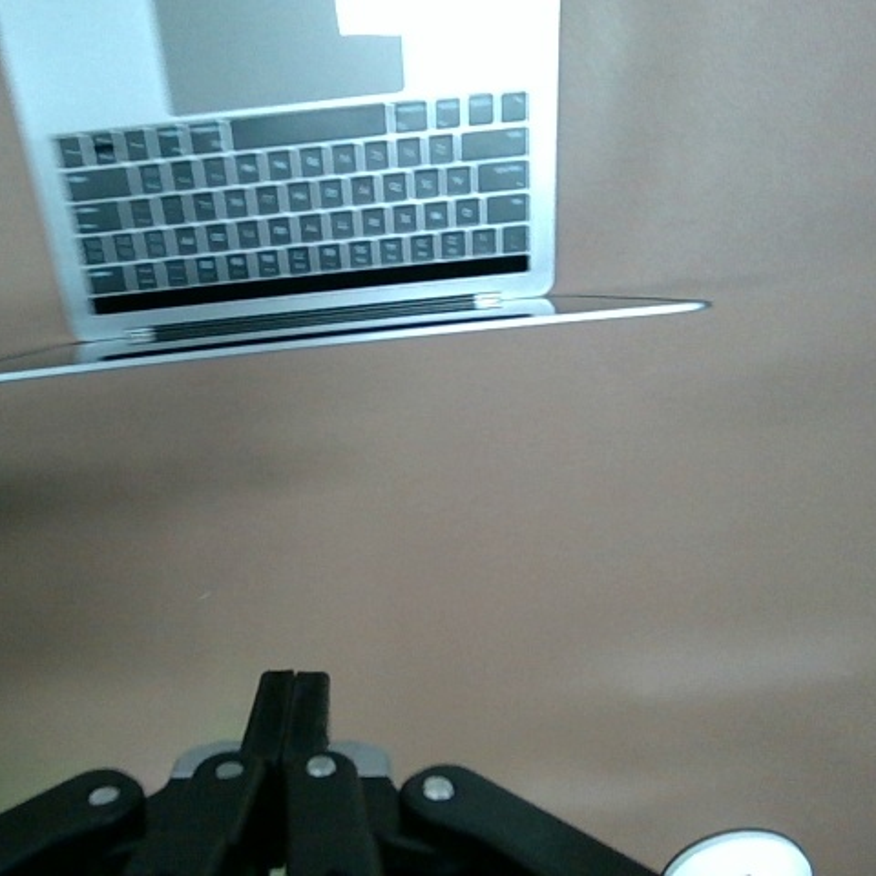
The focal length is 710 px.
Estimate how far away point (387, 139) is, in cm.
40.7
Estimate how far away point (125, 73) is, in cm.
38.9
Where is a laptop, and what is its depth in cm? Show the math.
Position in the image: (269, 174)
Edge pixels: (37, 191), (553, 191)
Span in pixels = 553 - 37 = 516 px
True span ≈ 30.5 cm
Distance = focal length × true span / span in pixels = 710 × 30.5 / 516 = 42.0 cm
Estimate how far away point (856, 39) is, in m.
0.40
